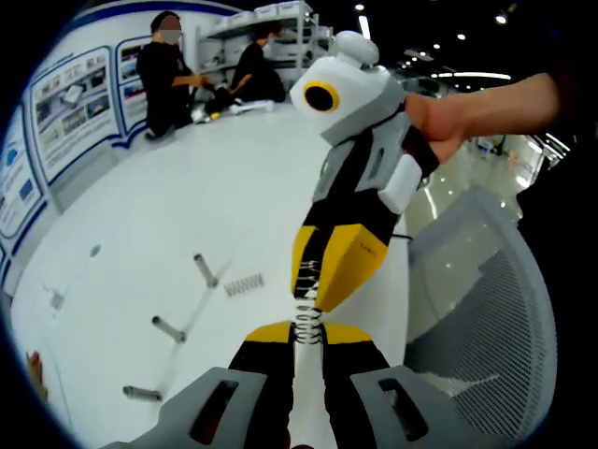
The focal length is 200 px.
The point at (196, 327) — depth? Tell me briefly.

The point at (196, 327) appears at a camera distance of 19.6 centimeters.

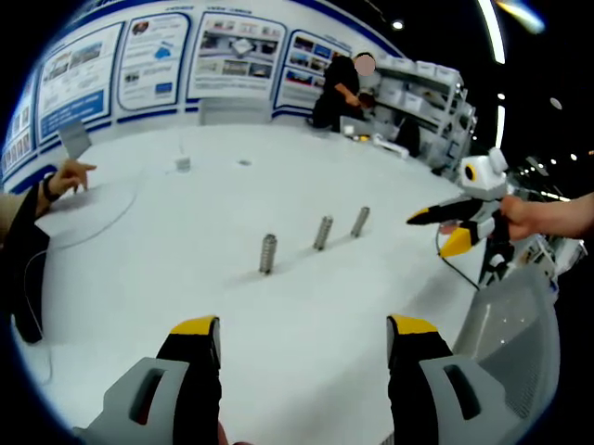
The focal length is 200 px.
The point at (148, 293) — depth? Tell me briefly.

The point at (148, 293) appears at a camera distance of 16.8 centimeters.

